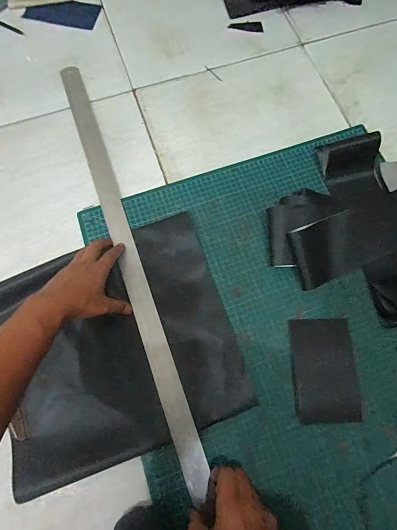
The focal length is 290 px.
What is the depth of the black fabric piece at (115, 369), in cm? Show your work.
Opposite edges: (12, 494), (256, 394)
Actual size ~ 43.0 cm
Size in pixels = sqrt((256 - 12)**2 + (494 - 394)**2) = 264 px
Distance from the camera = focal length * actual size / size in pixels = 290 * 43.0 / 264 = 47.2 cm
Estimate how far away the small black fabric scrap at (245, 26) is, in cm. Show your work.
Opposite edges: (227, 27), (263, 27)
Actual size ~ 8.2 cm
Size in pixels = 263 - 227 = 36 px
Distance from the camera = focal length * actual size / size in pixels = 290 * 8.2 / 36 = 66.1 cm
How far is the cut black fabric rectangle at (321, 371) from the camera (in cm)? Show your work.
Opposite edges: (321, 319), (330, 424)
Actual size ~ 16.9 cm
Size in pixels = sqrt((330 - 321)**2 + (424 - 319)**2) = 105 px
Distance from the camera = focal length * actual size / size in pixels = 290 * 16.9 / 105 = 46.7 cm
